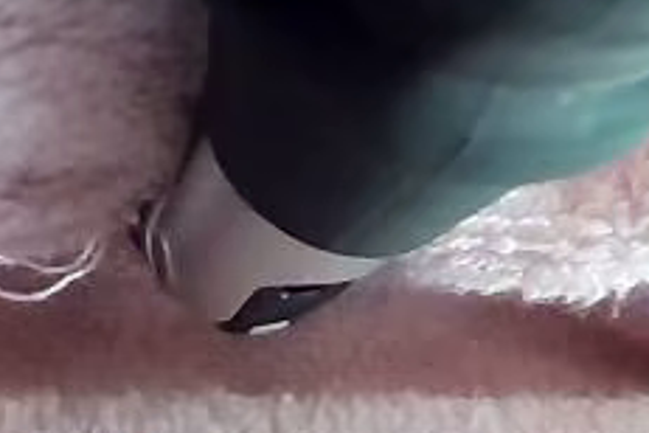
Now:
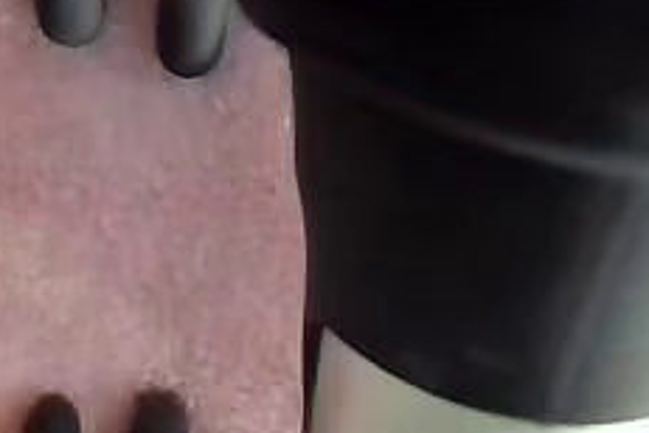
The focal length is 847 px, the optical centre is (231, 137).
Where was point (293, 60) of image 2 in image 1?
on the gripper
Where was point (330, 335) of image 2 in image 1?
on the gripper
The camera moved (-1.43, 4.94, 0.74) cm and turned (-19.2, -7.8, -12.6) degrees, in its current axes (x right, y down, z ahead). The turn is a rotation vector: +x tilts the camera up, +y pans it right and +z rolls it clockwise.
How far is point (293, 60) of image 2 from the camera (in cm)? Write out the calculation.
Same point in image 1: it moves with the camera, so can't triangulate
Depth by eye ≈ 6.0 cm
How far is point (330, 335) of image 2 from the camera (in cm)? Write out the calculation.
Same point in image 1: it moves with the camera, so can't triangulate
Depth by eye ≈ 7.6 cm
